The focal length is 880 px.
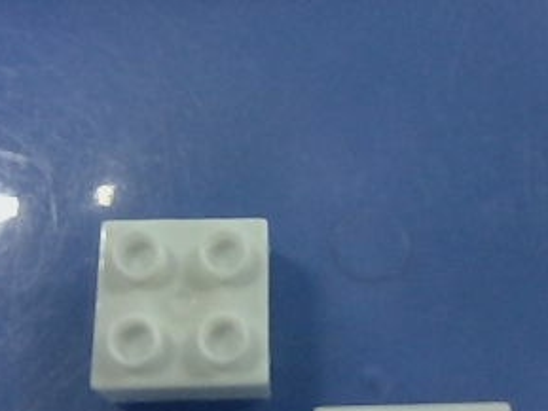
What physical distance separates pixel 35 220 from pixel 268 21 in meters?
0.071

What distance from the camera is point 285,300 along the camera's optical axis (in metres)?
0.189

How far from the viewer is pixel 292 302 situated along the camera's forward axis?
189mm

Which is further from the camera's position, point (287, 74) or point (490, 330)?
point (287, 74)

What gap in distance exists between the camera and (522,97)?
0.666 feet

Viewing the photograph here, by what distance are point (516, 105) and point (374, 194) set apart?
0.041m

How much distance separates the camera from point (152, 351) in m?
0.164

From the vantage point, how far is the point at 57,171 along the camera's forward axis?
0.200 meters

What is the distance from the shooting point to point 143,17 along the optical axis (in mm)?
212

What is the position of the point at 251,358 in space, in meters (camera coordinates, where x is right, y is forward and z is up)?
(-0.004, 0.166, -0.029)

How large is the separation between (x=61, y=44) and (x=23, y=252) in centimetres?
5.1

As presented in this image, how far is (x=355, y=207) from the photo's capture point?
195 millimetres

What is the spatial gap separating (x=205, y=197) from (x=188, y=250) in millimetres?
25

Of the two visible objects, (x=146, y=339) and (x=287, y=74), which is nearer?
(x=146, y=339)

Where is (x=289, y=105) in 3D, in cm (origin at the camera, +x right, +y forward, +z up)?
(0.4, 20.4, 2.3)

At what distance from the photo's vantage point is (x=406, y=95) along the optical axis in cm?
20.4

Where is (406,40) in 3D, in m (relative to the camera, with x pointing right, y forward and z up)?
(0.032, 0.209, 0.040)

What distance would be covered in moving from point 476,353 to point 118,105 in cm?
9.7

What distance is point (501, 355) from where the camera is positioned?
184 millimetres

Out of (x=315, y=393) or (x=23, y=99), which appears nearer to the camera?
(x=315, y=393)

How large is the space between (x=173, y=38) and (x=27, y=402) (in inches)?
3.44
